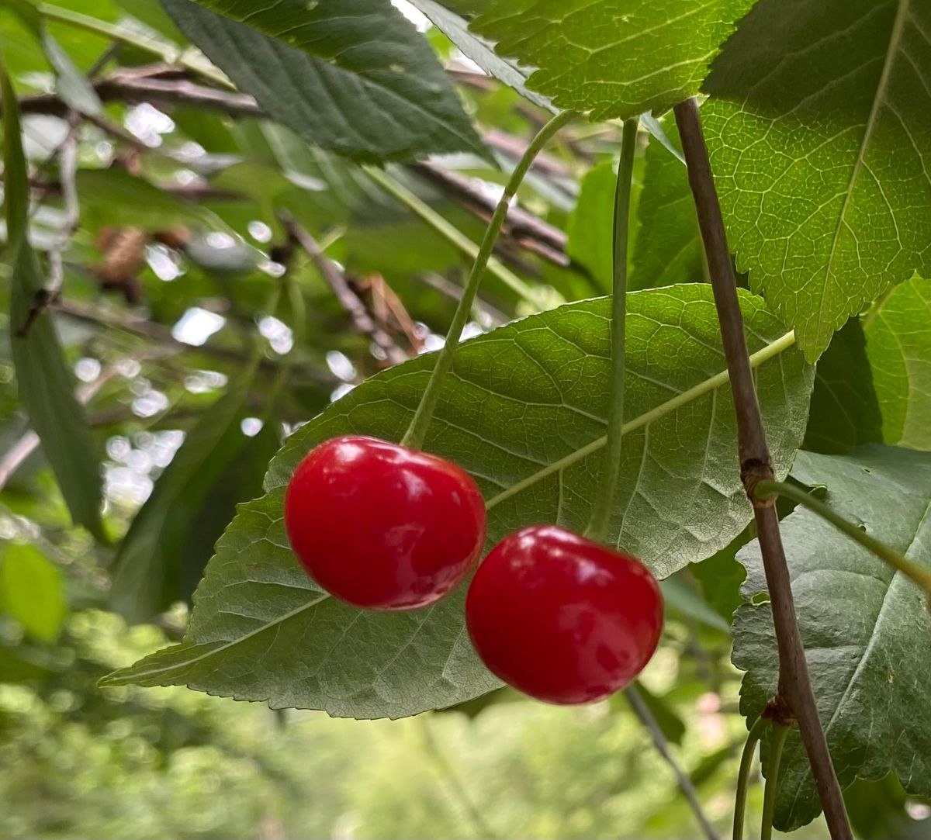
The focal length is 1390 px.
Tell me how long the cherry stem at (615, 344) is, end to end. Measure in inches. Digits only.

1.6

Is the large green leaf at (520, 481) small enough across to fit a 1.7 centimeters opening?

no

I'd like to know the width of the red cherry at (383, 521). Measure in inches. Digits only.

0.8

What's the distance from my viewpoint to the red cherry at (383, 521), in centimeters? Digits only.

13.3

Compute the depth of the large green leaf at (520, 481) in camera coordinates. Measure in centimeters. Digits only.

16.3

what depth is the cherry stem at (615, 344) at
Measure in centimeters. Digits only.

13.5

